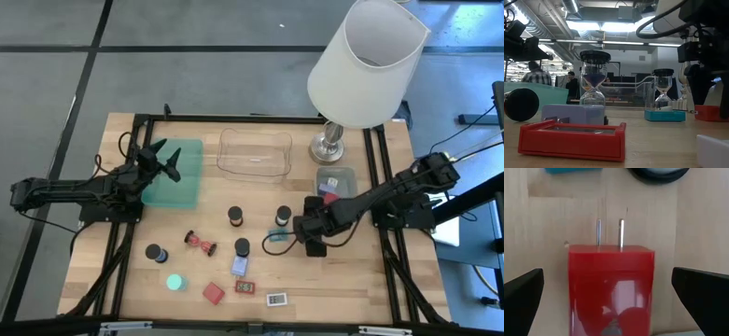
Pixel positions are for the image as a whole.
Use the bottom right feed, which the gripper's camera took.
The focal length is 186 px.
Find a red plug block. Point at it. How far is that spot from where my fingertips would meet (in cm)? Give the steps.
Where the fingertips would meet: at (610, 276), depth ≈ 10.9 cm
Red plug block: at (611, 294), depth ≈ 9.5 cm
Forward = object depth − fingertip depth = 9.5 − 10.9 = -1.4 cm
Right of the fingertips ≈ -0.1 cm
Down from the fingertips ≈ 0.7 cm
Total distance = √(forward² + right² + down²) = √((-1.4)² + (-0.1)² + 0.7²) = 1.6 cm
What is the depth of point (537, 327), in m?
0.122
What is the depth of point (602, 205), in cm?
11.6
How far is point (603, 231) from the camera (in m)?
0.119
